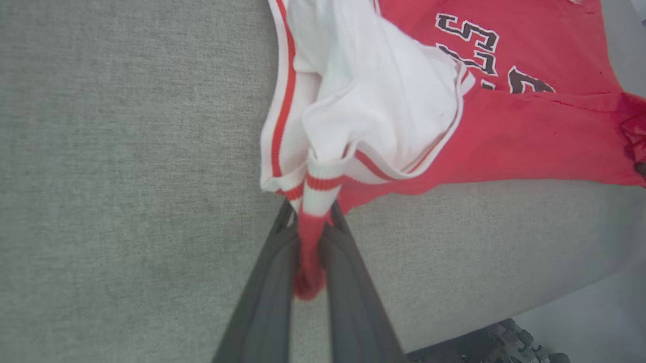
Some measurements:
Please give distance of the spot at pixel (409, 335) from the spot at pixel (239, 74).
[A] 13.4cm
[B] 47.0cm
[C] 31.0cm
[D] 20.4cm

[D] 20.4cm

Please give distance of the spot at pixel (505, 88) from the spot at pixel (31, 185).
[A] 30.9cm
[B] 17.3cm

[A] 30.9cm

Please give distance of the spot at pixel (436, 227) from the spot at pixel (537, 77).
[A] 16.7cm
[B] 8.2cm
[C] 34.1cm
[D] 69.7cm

[A] 16.7cm

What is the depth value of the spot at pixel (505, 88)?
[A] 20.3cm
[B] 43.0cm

[A] 20.3cm

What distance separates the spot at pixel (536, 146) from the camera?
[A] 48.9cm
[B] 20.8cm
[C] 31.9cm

[B] 20.8cm

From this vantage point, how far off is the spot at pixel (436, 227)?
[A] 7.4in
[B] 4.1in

[A] 7.4in

